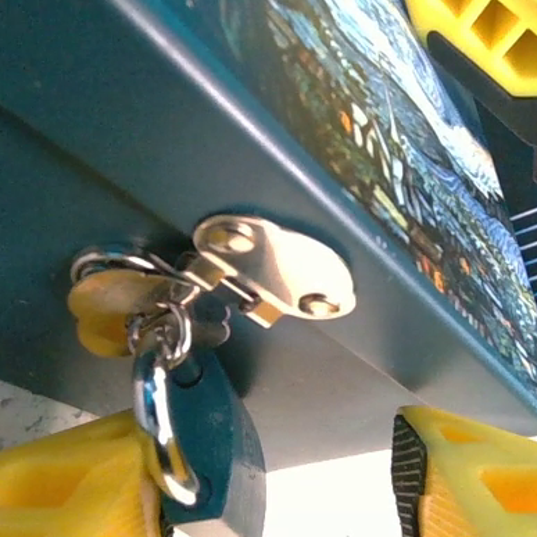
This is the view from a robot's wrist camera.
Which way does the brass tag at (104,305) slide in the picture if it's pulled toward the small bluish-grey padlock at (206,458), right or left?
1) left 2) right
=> 2)
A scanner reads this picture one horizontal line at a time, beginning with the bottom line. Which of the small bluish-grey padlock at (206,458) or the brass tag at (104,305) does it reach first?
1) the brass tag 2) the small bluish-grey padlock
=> 2)
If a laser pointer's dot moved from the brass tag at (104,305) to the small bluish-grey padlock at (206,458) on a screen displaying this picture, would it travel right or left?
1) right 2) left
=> 1)
